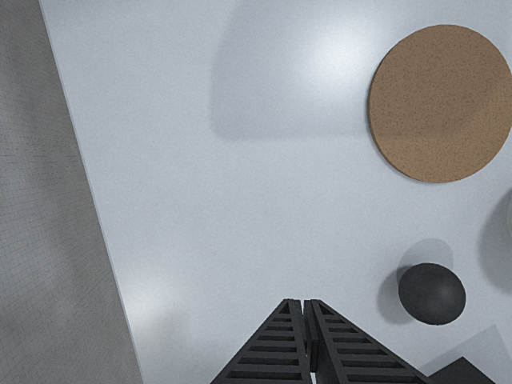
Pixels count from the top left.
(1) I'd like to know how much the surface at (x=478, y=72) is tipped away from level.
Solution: 0 degrees
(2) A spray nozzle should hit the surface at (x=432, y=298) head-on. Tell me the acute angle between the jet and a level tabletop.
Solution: 56 degrees
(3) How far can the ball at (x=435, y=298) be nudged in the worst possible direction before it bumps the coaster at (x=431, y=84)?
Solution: 4.9 cm
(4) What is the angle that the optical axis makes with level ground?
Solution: 82 degrees
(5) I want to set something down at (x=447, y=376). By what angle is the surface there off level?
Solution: 90 degrees
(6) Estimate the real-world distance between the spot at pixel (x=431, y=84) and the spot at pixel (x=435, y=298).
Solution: 12.3 cm
